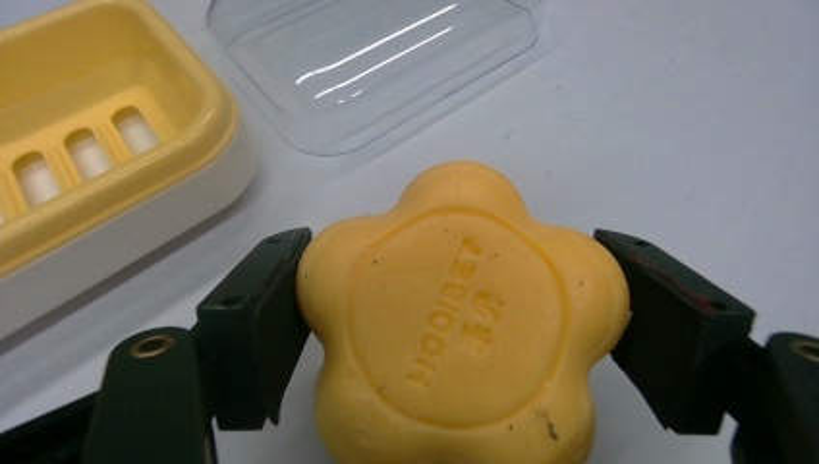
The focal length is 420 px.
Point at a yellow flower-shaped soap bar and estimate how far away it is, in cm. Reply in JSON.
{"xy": [464, 298], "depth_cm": 6.6}
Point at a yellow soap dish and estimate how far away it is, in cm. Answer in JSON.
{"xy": [120, 169], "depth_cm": 10.7}
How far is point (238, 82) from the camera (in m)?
0.177
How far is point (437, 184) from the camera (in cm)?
7.4
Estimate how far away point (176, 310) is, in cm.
12.6
